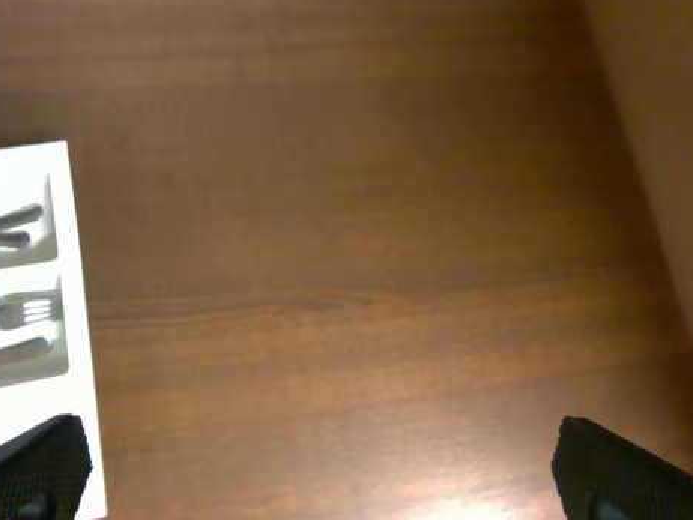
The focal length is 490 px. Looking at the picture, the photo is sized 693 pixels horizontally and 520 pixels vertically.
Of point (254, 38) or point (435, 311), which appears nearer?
point (435, 311)

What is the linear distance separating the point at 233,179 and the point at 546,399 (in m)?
0.410

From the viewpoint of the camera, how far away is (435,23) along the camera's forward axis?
25.20 inches

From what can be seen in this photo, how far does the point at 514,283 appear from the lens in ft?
1.842

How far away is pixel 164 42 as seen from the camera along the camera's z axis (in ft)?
1.806

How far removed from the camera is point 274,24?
588 millimetres

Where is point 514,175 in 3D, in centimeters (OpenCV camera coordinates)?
(20.2, -10.2, 60.1)

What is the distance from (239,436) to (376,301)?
0.632 feet

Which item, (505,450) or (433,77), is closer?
(505,450)

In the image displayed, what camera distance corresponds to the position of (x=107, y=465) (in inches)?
16.76

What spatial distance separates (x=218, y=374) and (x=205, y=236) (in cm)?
14.2

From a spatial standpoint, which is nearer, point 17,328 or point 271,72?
point 17,328

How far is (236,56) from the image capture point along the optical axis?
0.565m

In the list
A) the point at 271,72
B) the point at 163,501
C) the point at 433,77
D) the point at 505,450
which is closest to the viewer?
the point at 163,501

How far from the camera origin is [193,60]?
21.74 inches

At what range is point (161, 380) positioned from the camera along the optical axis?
454 mm

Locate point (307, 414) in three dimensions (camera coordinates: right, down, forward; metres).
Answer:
(-0.039, 0.151, 0.475)

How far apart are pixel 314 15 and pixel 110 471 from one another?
1.818 feet

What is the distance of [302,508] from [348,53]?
1.672 ft

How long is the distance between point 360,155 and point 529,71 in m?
0.271

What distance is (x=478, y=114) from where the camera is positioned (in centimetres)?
61.4

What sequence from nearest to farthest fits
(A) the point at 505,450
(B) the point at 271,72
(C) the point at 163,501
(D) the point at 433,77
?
(C) the point at 163,501 → (A) the point at 505,450 → (B) the point at 271,72 → (D) the point at 433,77

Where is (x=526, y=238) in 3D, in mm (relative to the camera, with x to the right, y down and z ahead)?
(209, -25, 581)
